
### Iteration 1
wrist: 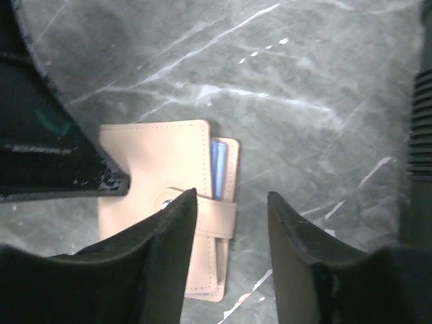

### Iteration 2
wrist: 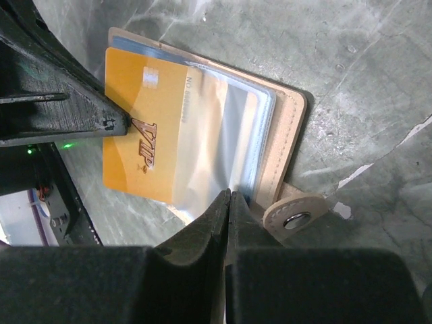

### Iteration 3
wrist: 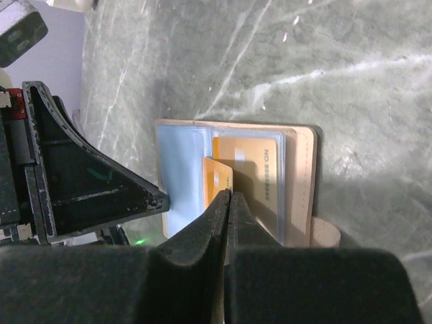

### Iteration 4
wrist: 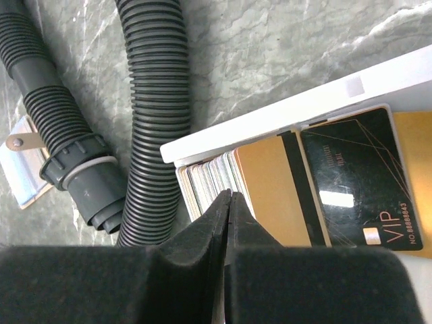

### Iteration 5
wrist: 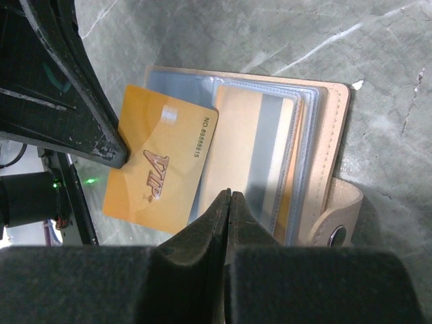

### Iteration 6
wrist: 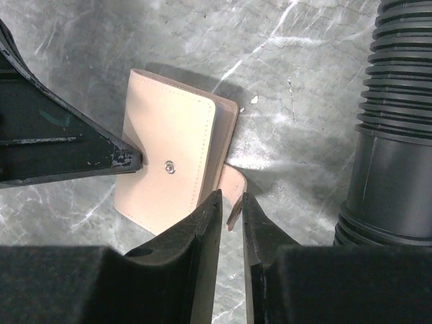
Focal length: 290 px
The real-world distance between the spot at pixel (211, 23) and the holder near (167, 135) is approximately 7.3 centimeters.
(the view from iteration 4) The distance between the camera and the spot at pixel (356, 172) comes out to 14.9 centimeters.
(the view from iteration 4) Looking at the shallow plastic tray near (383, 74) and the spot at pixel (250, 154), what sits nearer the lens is the shallow plastic tray near (383, 74).
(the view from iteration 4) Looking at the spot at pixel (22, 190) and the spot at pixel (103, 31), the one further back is the spot at pixel (22, 190).
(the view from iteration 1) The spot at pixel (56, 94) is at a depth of 15.0 centimeters.
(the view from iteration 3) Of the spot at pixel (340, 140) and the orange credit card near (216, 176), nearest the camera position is the spot at pixel (340, 140).
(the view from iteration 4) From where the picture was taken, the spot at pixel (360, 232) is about 15.7 centimeters away.
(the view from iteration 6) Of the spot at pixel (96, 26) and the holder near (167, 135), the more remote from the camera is the spot at pixel (96, 26).
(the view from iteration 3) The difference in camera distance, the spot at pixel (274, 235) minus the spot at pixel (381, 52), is 4.6 centimeters.
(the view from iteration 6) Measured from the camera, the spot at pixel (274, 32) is 16.1 centimeters away.
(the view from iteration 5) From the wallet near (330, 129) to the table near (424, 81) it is 3.8 centimeters.
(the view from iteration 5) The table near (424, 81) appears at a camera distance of 9.9 centimeters.
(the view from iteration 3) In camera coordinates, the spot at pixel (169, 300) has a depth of 4.3 centimeters.
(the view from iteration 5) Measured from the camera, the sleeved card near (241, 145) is 15.6 centimeters away.
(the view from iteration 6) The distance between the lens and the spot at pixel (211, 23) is 17.8 centimeters.
